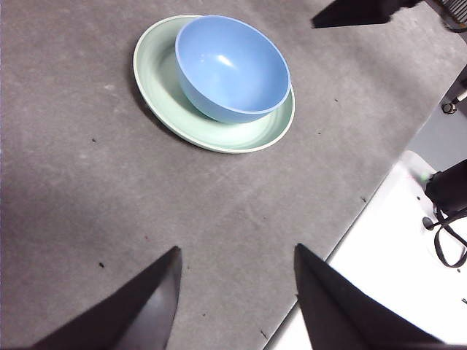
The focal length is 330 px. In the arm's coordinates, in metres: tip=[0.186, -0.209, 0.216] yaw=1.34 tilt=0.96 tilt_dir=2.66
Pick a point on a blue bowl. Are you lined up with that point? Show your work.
Blue bowl: pixel (234, 76)
Where the gripper would land if lowered straight down: (163, 327)
Error right in the image ~ 0.055 m
Error up in the image ~ 0.300 m
Image right, in the arm's axes = (cos(yaw), sin(yaw)) = (cos(1.34), sin(1.34)) = (0.229, 0.973)
Image up, in the arm's axes = (-sin(yaw), cos(yaw)) = (-0.973, 0.229)
Move = error right * image right + error up * image up = 0.055 * (0.229, 0.973) + 0.300 * (-0.973, 0.229) = (-0.279, 0.122) m
New position = tip + move = (0.186, -0.209) + (-0.279, 0.122) = (-0.093, -0.087) m
Length of the move = sqrt((-0.279)**2 + 0.122**2) = 0.305 m
Lined up (within 0.02 m)? 0.305 >= 0.02, so no
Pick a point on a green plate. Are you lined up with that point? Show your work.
Green plate: pixel (155, 65)
Where the gripper would land if lowered straight down: (163, 327)
Error right in the image ~ -0.045 m
Error up in the image ~ 0.275 m
Image right, in the arm's axes = (cos(yaw), sin(yaw)) = (cos(1.34), sin(1.34)) = (0.229, 0.973)
Image up, in the arm's axes = (-sin(yaw), cos(yaw)) = (-0.973, 0.229)
Move = error right * image right + error up * image up = -0.045 * (0.229, 0.973) + 0.275 * (-0.973, 0.229) = (-0.278, 0.019) m
New position = tip + move = (0.186, -0.209) + (-0.278, 0.019) = (-0.092, -0.190) m
Length of the move = sqrt((-0.278)**2 + 0.019**2) = 0.279 m
Lined up (within 0.02 m)? 0.279 >= 0.02, so no
